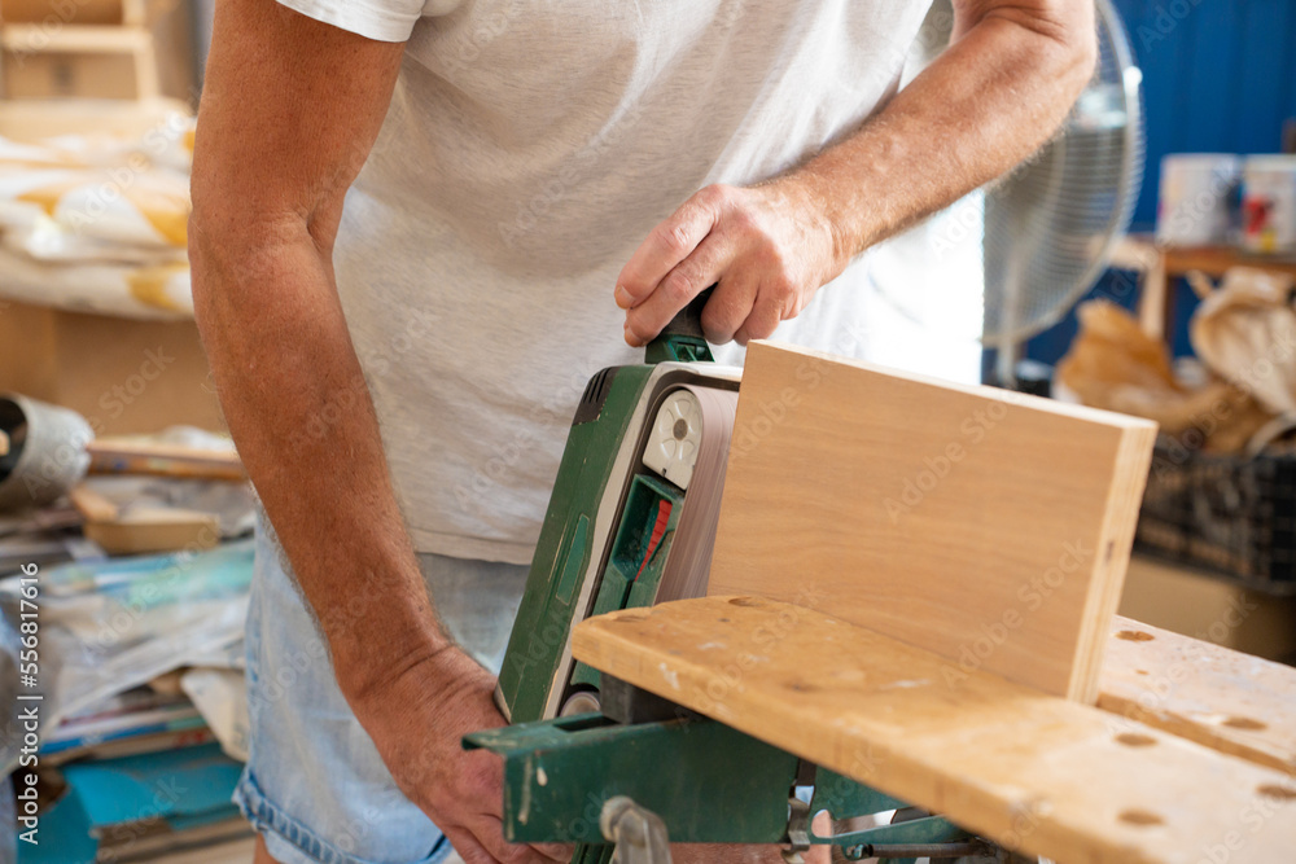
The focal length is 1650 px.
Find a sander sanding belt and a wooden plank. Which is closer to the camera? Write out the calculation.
Sander sanding belt: at (700, 500), depth ~ 96.6 cm
Wooden plank: at (933, 511), depth ~ 83.6 cm
Comparison: 83.6 < 96.6
Closer to the camera: wooden plank
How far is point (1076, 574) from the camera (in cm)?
78.6
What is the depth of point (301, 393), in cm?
107.4
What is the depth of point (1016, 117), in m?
1.261
